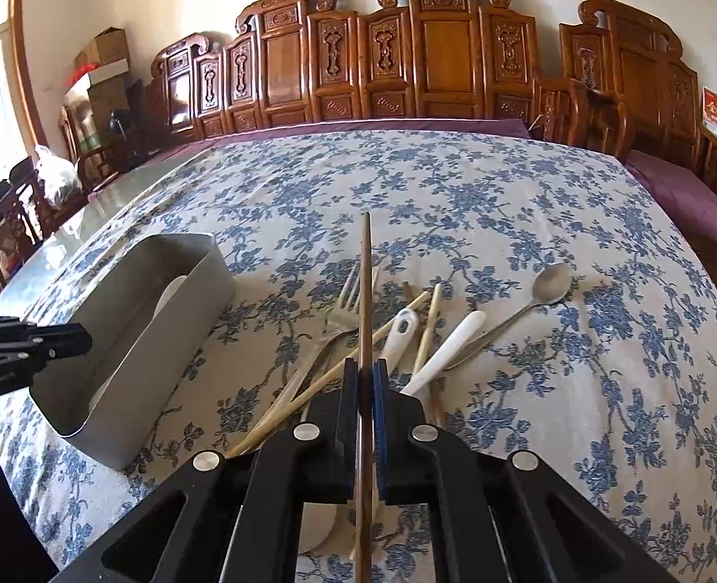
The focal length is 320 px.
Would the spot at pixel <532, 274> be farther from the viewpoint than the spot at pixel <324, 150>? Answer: Nope
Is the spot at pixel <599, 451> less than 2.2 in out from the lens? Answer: Nope
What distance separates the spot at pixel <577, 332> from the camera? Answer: 7.7 in
